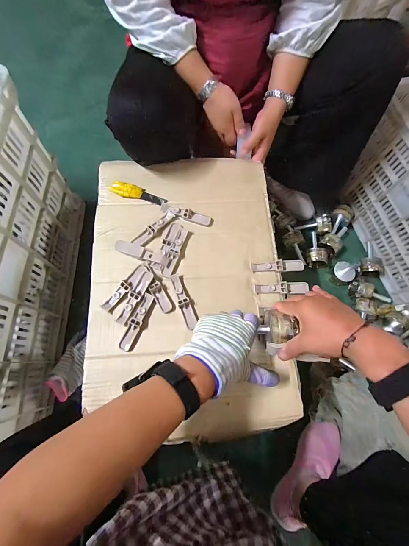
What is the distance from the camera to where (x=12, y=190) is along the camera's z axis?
49.3 cm

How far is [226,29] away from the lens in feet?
1.645

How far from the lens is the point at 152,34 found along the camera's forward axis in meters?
0.458

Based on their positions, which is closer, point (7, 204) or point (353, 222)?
point (7, 204)

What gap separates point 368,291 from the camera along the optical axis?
0.704 metres

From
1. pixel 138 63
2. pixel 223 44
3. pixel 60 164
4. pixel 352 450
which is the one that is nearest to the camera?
pixel 138 63

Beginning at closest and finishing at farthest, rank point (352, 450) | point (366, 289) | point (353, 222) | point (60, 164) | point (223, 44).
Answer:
point (223, 44)
point (352, 450)
point (366, 289)
point (353, 222)
point (60, 164)

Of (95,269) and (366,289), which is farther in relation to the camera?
(366,289)

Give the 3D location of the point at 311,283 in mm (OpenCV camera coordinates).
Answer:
(328, 32, 787)

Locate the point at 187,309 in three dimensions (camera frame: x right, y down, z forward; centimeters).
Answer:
(-2.9, 6.3, 44.1)

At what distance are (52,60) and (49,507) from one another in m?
1.595

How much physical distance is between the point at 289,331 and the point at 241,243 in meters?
0.191

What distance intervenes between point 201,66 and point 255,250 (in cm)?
37.5

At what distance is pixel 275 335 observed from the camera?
1.235 feet

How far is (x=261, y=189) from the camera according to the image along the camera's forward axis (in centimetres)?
52.8

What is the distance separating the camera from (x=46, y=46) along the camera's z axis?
1.131 m

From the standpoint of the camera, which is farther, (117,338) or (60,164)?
(60,164)

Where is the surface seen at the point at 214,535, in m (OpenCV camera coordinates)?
(0.014, 0.375, 0.367)

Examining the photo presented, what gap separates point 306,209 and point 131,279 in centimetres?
61.4

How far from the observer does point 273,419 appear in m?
0.397

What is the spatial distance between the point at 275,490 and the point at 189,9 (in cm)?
99.3

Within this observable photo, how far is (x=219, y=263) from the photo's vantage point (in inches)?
19.01

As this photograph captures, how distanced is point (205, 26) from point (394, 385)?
0.667m
